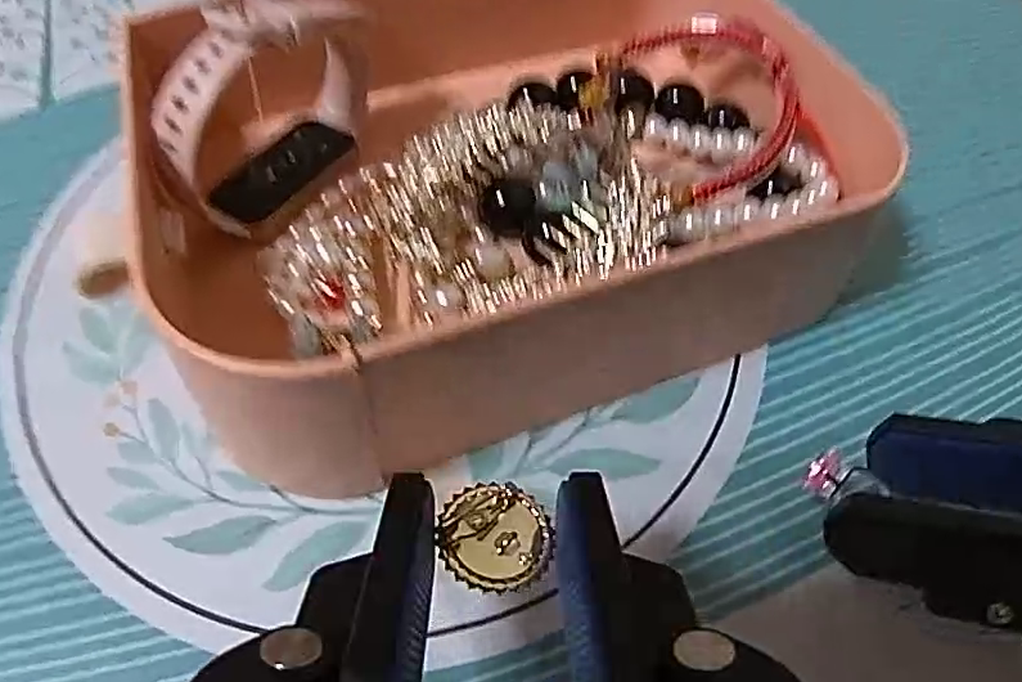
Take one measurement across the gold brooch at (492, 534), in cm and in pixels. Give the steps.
Actual span ≈ 1.9 cm
Endpoints: (487, 593), (497, 482)
Span in pixels = √((497 - 487)² + (593 - 482)²) = 111 px
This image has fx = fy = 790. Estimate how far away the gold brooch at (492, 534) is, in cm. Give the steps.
Depth = focal length · actual span / span in pixels = 790 · 1.9 / 111 = 13.5 cm
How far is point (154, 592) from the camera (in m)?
0.148
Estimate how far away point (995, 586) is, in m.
0.104
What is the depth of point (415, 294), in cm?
18.9
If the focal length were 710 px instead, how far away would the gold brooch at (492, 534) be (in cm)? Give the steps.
Depth = focal length · actual span / span in pixels = 710 · 1.9 / 111 = 12.2 cm
